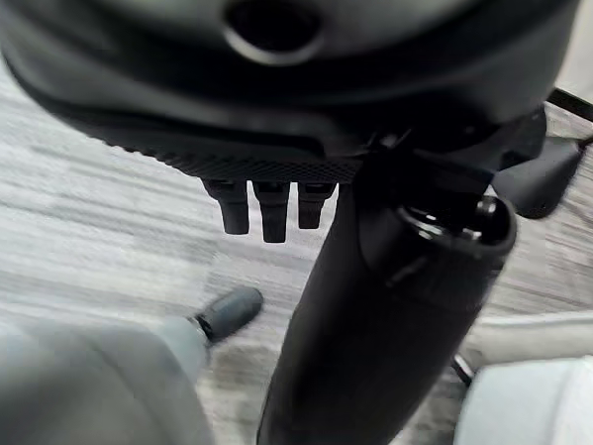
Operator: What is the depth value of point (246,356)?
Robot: 56.8 centimeters.
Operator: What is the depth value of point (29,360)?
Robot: 13.1 centimeters.
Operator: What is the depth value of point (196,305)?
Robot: 58.1 centimeters.
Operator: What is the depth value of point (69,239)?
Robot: 57.7 centimeters.
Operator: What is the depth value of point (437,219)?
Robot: 5.9 centimeters.
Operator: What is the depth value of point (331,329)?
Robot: 7.0 centimeters.
